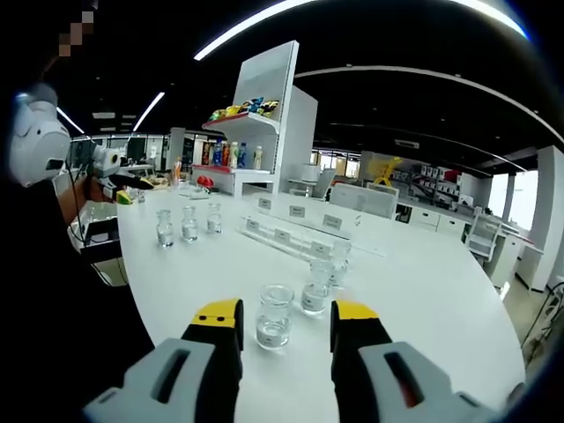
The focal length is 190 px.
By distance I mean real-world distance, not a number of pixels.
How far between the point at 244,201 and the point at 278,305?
2.885 ft

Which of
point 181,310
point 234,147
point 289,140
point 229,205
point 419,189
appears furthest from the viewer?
point 419,189

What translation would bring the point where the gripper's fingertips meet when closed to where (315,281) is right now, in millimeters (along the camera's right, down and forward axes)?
(28, 48, 132)

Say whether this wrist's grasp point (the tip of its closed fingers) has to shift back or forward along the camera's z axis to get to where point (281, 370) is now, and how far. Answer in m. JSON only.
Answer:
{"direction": "forward", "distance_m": 0.033}

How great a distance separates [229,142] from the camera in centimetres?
153.2

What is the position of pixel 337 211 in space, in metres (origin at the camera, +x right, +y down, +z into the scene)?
(0.276, 0.000, 1.031)

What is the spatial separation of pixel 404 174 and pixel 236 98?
5.709m

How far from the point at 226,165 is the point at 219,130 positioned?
476 mm

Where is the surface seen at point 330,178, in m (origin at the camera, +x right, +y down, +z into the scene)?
(0.430, -0.347, 1.872)

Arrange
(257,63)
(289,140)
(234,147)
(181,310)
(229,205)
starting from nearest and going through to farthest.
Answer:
(181,310), (229,205), (234,147), (257,63), (289,140)

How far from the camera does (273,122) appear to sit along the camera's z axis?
3.928ft

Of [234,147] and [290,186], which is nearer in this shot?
[234,147]

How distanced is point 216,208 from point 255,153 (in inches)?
34.74

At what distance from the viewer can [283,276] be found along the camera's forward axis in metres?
0.372

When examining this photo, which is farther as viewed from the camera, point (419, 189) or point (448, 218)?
point (419, 189)

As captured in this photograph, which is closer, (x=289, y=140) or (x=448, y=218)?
(x=448, y=218)

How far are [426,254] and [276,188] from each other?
42.95 inches

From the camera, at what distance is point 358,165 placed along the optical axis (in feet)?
17.813

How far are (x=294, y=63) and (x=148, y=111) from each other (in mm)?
5585

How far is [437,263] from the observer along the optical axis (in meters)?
0.463

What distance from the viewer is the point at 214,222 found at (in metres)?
0.521

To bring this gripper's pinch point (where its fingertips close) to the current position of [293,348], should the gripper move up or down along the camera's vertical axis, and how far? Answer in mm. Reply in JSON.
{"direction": "down", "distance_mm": 127}

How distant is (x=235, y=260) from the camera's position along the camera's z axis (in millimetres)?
408

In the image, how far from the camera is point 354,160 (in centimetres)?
544.0

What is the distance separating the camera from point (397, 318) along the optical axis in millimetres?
251

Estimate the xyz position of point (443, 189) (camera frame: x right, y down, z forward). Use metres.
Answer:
(4.824, -0.687, 4.285)

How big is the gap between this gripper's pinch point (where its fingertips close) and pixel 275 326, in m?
0.104
